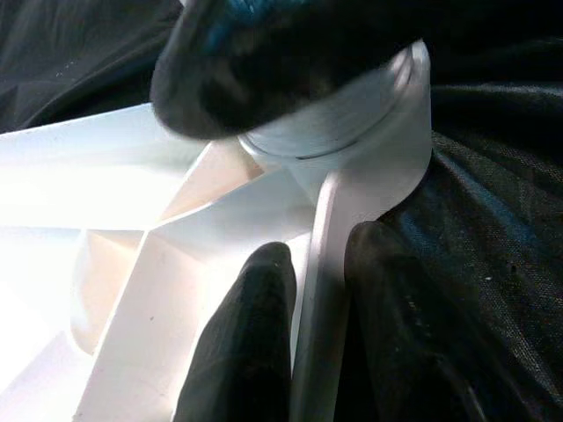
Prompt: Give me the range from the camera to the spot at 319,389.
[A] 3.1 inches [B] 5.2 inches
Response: A

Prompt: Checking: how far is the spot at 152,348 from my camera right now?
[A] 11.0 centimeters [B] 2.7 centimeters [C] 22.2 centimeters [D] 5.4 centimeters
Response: A

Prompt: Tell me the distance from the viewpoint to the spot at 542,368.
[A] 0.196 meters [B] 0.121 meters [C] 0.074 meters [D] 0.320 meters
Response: C

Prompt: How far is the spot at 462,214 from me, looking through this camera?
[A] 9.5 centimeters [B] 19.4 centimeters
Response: A

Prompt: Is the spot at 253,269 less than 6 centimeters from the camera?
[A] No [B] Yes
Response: A

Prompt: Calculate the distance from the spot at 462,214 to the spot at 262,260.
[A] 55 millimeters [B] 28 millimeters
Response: A

